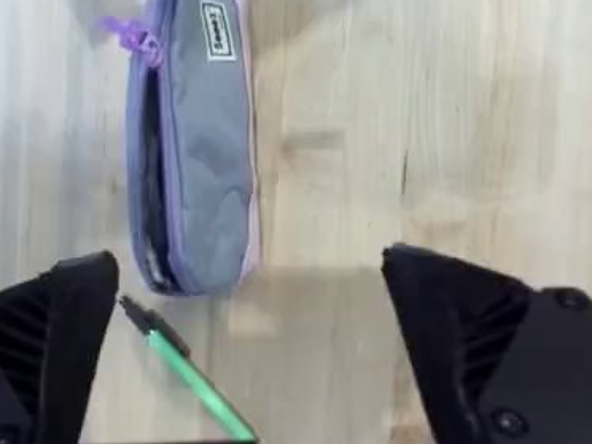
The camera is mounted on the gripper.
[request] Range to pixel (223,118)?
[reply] Around 343 mm.
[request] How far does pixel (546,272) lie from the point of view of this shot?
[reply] Pixel (546,272) sits about 427 mm away.
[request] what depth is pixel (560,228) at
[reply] Somewhere near 427 mm.
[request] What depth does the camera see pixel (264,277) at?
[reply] Pixel (264,277) sits about 423 mm away.
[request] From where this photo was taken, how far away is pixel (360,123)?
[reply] Somewhere near 422 mm.
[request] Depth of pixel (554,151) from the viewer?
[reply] Approximately 426 mm.
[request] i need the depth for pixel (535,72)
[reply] 425 mm or so.
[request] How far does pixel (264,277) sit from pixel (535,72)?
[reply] About 240 mm apart.
